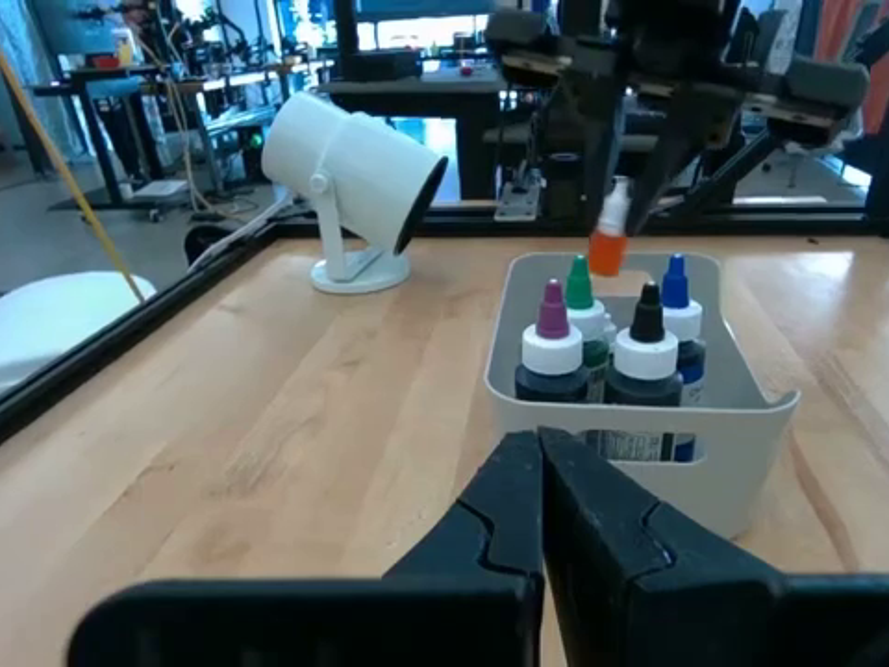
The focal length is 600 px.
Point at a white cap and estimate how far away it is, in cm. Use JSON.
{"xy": [550, 354], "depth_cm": 26.5}
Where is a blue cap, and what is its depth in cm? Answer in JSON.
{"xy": [675, 286], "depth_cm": 28.5}
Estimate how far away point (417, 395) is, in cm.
42.8
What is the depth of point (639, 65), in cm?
29.7
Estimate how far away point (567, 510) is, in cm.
8.2
